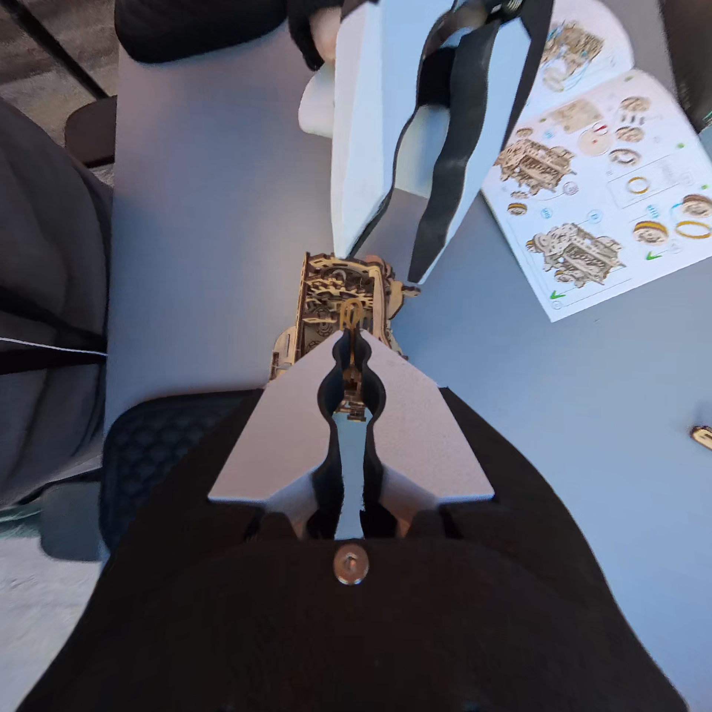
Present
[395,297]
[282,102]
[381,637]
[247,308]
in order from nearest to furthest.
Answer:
1. [381,637]
2. [395,297]
3. [247,308]
4. [282,102]

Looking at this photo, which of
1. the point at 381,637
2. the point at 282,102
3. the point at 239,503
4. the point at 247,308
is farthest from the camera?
the point at 282,102

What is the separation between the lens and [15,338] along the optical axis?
0.679 ft

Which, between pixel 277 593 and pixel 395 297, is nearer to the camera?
pixel 277 593

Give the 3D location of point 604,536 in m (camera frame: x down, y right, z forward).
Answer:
(0.114, 0.156, 0.188)

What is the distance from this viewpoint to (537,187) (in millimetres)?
221

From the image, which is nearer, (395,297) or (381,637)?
(381,637)

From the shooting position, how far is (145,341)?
0.259 m

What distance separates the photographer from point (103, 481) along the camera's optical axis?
228mm

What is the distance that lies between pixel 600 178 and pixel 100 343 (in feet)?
1.376

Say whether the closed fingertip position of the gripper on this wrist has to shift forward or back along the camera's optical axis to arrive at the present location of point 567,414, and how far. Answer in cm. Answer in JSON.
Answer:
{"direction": "forward", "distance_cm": 4.8}

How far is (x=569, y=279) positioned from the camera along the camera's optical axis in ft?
0.697

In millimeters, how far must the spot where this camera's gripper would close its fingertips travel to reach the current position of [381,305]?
20

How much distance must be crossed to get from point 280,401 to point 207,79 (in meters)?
0.364

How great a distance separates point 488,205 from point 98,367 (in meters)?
0.357

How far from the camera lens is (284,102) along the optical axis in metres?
0.272

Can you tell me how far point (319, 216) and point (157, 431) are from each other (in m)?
0.212

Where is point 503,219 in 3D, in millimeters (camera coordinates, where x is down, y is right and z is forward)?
(-102, 110, 222)

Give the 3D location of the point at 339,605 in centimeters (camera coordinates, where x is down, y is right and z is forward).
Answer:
(3.8, -0.2, 4.6)

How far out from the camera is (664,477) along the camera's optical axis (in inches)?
7.37

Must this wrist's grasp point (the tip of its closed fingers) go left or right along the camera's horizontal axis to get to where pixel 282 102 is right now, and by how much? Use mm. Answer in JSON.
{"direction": "left", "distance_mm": 65}

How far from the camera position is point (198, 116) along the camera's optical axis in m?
0.284

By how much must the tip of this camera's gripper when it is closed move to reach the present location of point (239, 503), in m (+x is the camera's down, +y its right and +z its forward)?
(0.045, -0.023, -0.090)

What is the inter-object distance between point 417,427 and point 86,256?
31.8 centimetres

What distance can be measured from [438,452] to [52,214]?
1.100 feet

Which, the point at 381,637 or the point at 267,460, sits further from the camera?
the point at 267,460

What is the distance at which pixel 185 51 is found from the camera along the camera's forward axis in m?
0.292
